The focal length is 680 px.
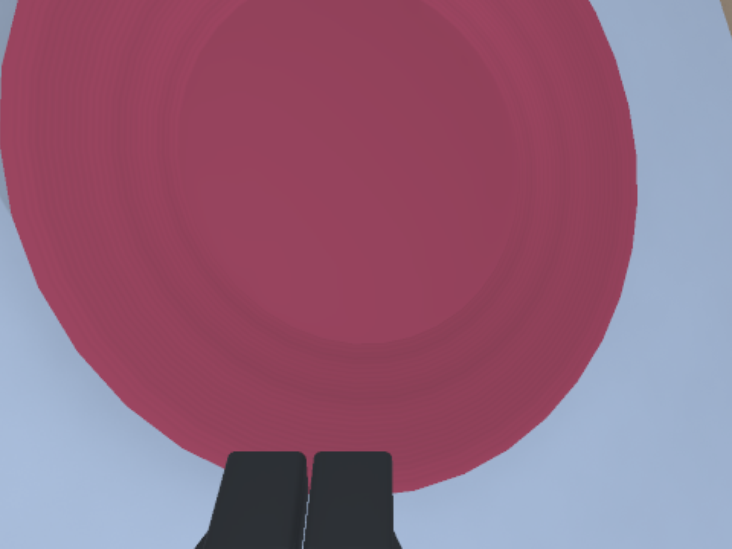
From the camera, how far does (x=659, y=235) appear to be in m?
0.32

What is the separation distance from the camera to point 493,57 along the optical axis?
0.28 m

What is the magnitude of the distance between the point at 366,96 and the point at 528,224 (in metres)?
0.09

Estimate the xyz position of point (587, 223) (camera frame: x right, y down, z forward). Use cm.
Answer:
(9.3, -2.1, 28.4)

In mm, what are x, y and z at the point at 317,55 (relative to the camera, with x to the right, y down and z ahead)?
(-17, -79, 248)

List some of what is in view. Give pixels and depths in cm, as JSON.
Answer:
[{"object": "plate", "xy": [325, 214], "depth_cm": 24.6}]

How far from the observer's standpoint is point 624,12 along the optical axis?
0.32 metres

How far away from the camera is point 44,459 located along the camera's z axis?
208 mm

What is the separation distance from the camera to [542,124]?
0.28 m

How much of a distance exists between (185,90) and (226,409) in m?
0.10

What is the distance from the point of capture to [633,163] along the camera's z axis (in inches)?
11.41

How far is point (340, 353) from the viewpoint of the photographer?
0.24 metres

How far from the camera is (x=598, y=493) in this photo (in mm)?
296

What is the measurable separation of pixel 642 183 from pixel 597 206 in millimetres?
48
